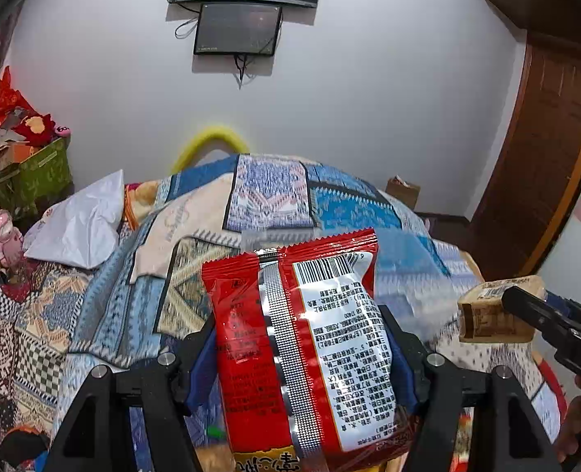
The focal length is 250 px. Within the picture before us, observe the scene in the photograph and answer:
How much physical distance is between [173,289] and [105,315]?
0.124m

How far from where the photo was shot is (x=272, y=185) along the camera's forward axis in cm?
53.9

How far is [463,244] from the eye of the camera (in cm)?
171.4

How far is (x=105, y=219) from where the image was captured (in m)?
0.625

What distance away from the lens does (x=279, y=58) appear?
3.475 feet

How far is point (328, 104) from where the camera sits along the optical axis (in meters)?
1.249

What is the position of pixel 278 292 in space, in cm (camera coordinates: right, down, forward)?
(-0.5, 2.2, 9.9)

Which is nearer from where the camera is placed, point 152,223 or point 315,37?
point 152,223

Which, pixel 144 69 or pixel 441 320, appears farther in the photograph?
pixel 144 69

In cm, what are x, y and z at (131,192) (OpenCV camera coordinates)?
(-48.1, -13.6, 64.5)

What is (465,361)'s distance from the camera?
23.2 cm

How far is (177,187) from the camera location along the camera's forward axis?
2.062 ft

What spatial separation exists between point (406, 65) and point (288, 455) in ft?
5.510

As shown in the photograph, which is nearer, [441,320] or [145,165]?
[441,320]

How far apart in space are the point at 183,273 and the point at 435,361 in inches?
14.37

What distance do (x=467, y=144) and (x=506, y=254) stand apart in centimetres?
93.7

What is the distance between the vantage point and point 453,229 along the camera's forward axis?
1.868 meters

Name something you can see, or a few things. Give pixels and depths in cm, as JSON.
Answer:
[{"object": "red snack bag", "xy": [298, 349], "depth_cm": 8.5}]
